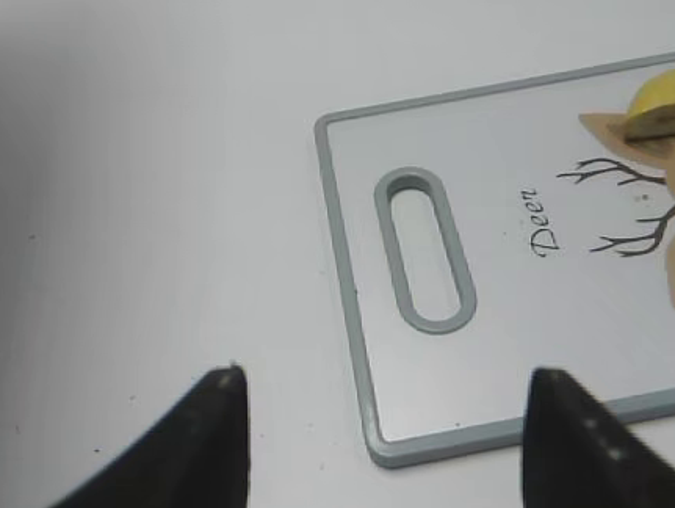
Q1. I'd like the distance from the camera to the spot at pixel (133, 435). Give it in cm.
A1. around 36.7 cm

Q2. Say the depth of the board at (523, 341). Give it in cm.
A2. around 37.3 cm

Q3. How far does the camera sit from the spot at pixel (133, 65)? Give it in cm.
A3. around 52.9 cm

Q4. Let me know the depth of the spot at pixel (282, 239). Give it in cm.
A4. around 42.8 cm

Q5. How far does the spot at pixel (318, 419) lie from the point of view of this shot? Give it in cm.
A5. around 36.4 cm

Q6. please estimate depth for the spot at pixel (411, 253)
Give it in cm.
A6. around 41.3 cm

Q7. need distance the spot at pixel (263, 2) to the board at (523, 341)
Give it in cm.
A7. around 32.8 cm

